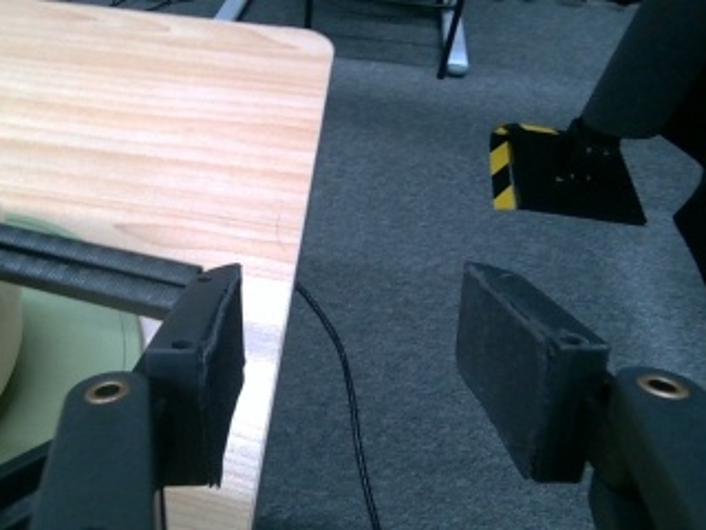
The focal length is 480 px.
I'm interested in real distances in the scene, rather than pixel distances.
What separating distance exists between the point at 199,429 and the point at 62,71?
28.1 centimetres

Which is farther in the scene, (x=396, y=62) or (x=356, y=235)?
(x=396, y=62)

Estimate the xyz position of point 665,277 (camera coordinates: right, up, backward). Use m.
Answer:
(0.688, -0.027, -1.121)

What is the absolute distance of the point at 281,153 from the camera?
244 millimetres

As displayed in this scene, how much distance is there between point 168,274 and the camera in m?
0.09

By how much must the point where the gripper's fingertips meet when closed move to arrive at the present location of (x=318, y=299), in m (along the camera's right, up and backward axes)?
(-0.069, -0.060, -0.845)

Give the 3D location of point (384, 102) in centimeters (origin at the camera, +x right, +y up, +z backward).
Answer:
(9.0, 47.1, -140.5)

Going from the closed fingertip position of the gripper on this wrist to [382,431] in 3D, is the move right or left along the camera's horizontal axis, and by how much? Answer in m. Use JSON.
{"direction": "right", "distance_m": 0.050}

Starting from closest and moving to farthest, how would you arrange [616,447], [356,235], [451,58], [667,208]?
[616,447]
[356,235]
[667,208]
[451,58]

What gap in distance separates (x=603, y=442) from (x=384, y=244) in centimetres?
100.7

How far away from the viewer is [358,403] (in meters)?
0.84

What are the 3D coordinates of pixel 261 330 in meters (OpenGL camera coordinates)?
(-0.035, -0.025, -0.181)

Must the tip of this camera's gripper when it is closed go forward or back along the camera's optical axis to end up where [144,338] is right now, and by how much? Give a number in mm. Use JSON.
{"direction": "forward", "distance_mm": 56}

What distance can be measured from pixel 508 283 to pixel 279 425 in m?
0.77

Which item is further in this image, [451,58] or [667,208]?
[451,58]

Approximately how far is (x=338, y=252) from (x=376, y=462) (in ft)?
1.43

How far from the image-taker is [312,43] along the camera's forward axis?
0.32m

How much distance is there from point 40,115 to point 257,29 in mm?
151

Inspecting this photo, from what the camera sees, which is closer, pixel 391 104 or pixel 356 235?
pixel 356 235

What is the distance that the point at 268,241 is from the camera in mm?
207

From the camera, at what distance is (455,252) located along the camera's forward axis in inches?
42.81

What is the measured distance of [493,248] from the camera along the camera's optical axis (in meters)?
1.11

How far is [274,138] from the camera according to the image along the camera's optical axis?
0.822 feet

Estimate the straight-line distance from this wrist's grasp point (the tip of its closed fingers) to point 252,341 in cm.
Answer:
7.7

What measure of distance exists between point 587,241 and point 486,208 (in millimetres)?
239

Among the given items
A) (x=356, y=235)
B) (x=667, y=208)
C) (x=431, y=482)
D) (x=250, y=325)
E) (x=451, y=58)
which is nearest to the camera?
(x=250, y=325)

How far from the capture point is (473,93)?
1.49 m
